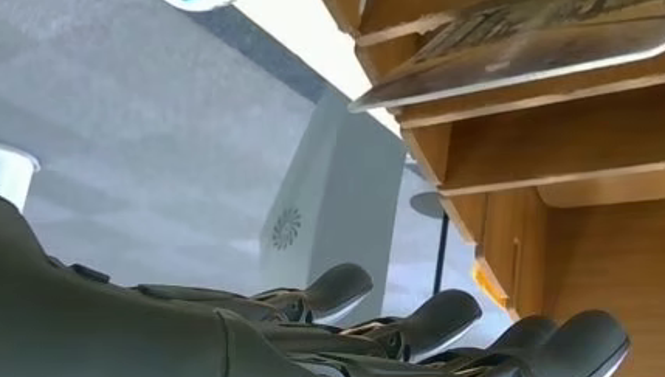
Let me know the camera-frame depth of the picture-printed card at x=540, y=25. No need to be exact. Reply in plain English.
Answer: It's roughly 115 mm from the lens.
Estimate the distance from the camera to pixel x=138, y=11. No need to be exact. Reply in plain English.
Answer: I'd estimate 1611 mm.
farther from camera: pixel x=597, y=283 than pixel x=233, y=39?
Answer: no
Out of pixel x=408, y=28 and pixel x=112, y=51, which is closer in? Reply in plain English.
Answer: I'd say pixel x=408, y=28.
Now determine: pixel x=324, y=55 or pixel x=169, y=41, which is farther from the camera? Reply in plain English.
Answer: Looks like pixel x=169, y=41.
